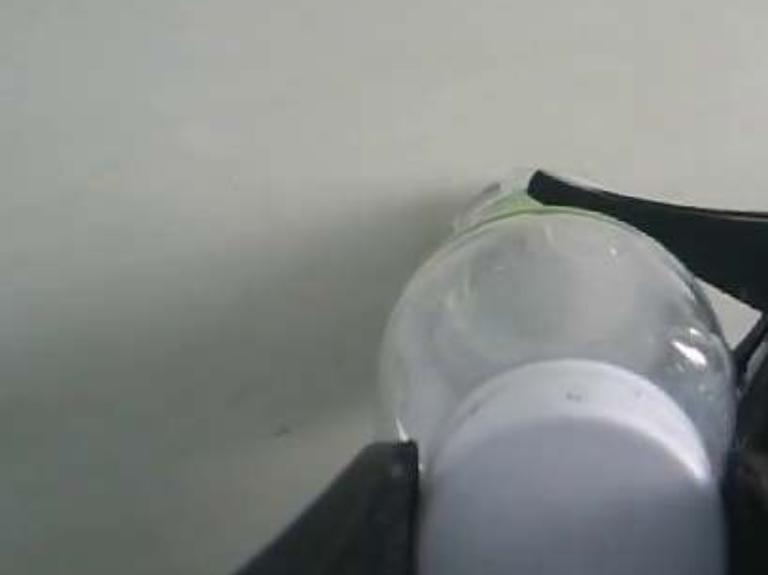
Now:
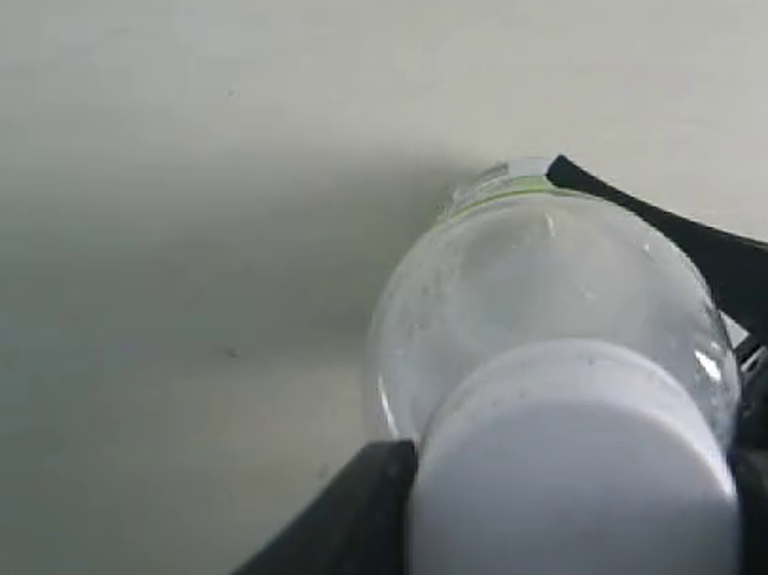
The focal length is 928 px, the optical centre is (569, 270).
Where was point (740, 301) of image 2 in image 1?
[734, 276]
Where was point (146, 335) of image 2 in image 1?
[198, 416]
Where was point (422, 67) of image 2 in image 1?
[409, 110]
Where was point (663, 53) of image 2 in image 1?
[643, 48]
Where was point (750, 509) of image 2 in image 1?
on the gripper
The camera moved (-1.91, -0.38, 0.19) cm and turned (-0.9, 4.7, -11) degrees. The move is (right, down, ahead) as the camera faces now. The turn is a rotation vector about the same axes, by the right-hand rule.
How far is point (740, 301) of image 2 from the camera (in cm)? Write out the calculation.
Match in image 1: (734, 276)
Lens distortion: small
With the camera's turn undone = (734, 276) rotated by (0.9, -4.7, 11) degrees = (654, 285)
Disparity in x = 654 - 740 = -86 px
Pixels from centre = 654 - 569 = 85 px
Depth = (focal length * move right - pixels from centre * move ahead) / disparity = (928 * (-1.91) - 85 * 0.19) / (-86) = (-1772.48 - 16.15) / (-86) = -1788.63 / (-86) = 20.8 cm
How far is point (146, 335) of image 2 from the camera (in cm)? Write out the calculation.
Match in image 1: (198, 416)
Lens distortion: small
With the camera's turn undone = (198, 416) rotated by (0.9, -4.7, 11) degrees = (87, 323)
Disparity in x = 87 - 146 = -59 px
Pixels from centre = 87 - 569 = -482 px
Depth = (focal length * move right - pixels from centre * move ahead) / disparity = (928 * (-1.91) - (-482) * 0.19) / (-59) = (-1772.48 - (-91.58)) / (-59) = -1680.9 / (-59) = 28.5 cm
